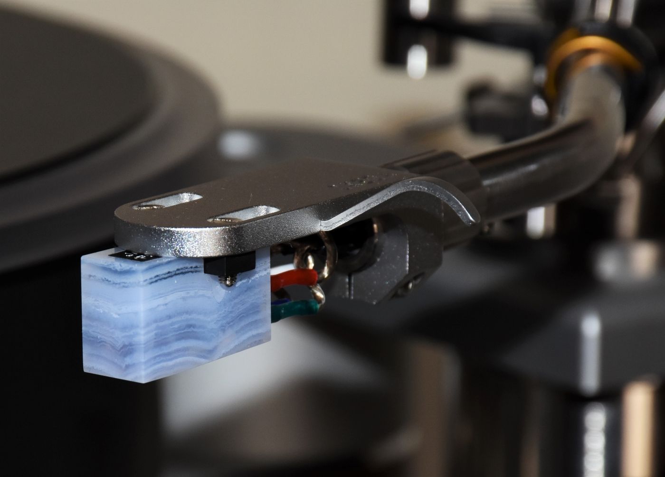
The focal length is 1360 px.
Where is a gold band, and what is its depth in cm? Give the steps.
Position in the image: (586, 47)
Opposite edges: (547, 62), (627, 50)
Apparent span = √((627 − 547)² + (62 − 50)²) = 81 px
Physical span ≈ 1.8 cm
Distance = focal length × physical span ÷ apparent span = 1360 × 1.8 ÷ 81 = 30.2 cm
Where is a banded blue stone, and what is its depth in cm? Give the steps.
Position in the image: (167, 315)
Opposite edges: (82, 320), (269, 307)
Apparent span = √((269 − 82)² + (320 − 307)²) = 187 px
Physical span ≈ 2.6 cm
Distance = focal length × physical span ÷ apparent span = 1360 × 2.6 ÷ 187 = 18.9 cm
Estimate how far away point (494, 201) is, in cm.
22.7
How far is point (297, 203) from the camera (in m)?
0.190
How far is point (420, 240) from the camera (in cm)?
21.0
